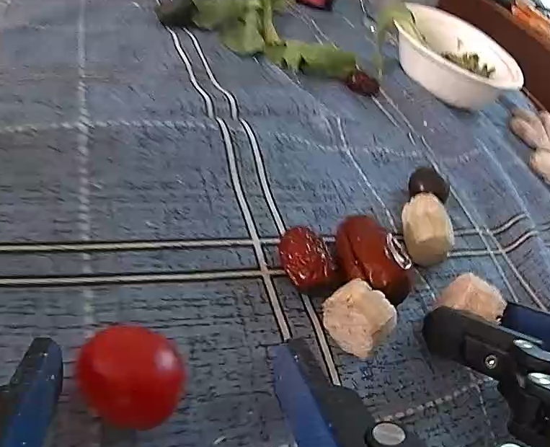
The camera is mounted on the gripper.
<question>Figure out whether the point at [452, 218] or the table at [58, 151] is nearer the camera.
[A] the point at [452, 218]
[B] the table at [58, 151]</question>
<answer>B</answer>
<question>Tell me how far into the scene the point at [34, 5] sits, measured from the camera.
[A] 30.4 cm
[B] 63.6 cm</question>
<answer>A</answer>
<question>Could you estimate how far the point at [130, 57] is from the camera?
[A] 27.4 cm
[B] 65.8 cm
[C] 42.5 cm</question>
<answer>A</answer>
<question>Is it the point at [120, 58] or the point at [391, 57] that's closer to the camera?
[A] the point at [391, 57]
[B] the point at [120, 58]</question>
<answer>B</answer>
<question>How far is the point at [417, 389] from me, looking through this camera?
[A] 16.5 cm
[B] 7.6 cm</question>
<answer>A</answer>
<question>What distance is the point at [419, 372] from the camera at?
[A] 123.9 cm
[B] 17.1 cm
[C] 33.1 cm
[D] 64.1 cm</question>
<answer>B</answer>
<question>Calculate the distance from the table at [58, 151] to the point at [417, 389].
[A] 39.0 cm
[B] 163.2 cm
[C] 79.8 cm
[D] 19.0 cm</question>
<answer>D</answer>
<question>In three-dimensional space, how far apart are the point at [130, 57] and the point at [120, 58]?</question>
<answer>0.8 cm</answer>
